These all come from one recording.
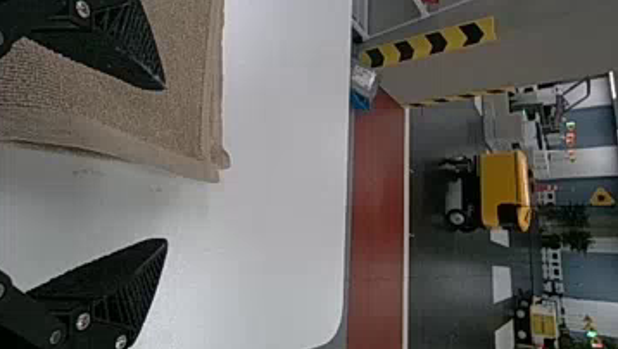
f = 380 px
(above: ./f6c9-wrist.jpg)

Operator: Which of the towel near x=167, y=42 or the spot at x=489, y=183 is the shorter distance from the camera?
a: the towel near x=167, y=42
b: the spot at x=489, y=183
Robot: a
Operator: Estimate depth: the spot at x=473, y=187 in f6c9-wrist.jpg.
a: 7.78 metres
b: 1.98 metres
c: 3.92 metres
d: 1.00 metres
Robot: c
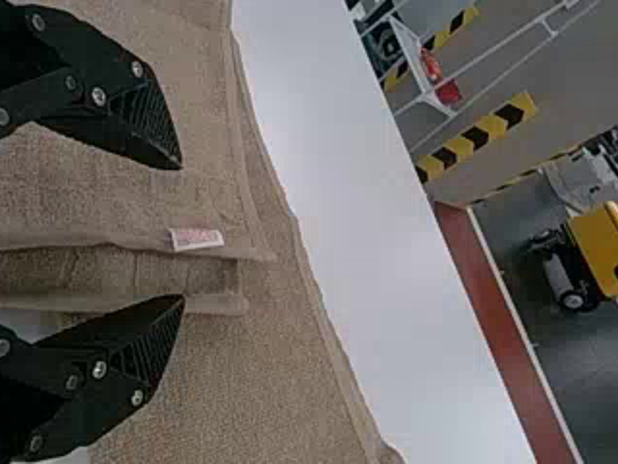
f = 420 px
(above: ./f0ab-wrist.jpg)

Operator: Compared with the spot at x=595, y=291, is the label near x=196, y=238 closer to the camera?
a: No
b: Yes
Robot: b
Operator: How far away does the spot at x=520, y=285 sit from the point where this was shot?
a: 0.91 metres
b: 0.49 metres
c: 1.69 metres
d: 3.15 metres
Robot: d
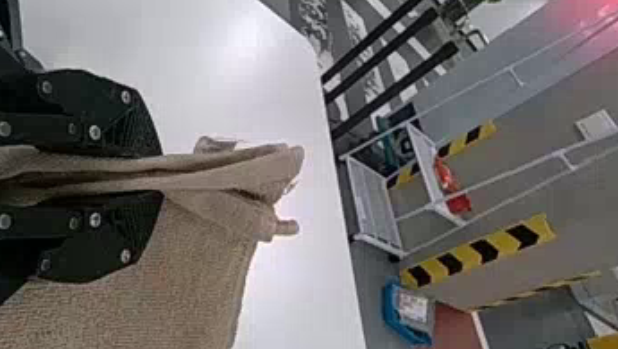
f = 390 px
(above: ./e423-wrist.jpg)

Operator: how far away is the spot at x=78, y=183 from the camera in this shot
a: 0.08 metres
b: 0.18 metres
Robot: b
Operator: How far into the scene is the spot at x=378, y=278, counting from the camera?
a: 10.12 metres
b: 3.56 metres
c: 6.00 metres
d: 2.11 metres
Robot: d
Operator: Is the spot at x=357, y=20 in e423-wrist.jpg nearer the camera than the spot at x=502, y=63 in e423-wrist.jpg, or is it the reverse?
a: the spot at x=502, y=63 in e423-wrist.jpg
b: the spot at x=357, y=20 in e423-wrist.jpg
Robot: a
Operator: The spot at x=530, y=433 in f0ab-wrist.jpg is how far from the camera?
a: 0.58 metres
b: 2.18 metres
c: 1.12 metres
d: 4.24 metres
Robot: b
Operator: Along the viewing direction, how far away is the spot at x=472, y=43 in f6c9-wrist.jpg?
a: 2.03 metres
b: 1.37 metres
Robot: a
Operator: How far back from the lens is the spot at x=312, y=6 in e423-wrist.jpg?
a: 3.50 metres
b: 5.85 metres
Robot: a
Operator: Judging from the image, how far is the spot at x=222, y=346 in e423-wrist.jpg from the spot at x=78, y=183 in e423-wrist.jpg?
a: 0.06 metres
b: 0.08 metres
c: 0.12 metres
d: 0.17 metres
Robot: d
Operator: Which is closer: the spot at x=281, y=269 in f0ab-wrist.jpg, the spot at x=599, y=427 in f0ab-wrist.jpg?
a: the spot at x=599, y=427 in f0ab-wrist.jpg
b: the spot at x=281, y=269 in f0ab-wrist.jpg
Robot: b
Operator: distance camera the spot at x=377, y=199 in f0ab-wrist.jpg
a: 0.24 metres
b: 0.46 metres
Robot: b
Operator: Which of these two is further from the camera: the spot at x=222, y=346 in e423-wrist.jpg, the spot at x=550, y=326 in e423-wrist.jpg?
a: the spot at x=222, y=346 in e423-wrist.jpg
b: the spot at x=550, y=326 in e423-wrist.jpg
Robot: b
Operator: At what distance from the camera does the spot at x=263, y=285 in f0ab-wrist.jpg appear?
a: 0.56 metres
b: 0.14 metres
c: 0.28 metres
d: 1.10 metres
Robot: c
